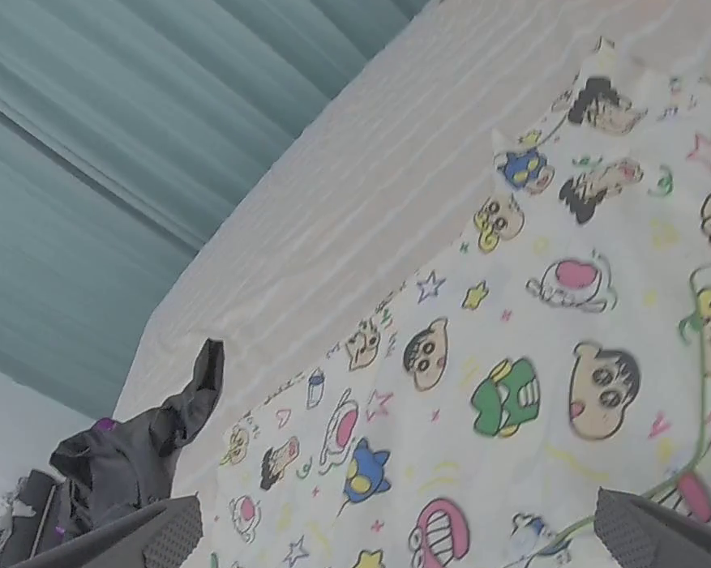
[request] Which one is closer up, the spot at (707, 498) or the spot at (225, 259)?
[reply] spot at (707, 498)
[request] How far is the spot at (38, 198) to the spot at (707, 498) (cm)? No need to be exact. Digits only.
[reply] 214
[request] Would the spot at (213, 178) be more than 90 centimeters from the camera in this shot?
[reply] yes
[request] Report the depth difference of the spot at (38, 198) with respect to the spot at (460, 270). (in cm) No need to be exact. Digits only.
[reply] 124
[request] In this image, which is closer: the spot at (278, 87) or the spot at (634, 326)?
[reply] spot at (634, 326)
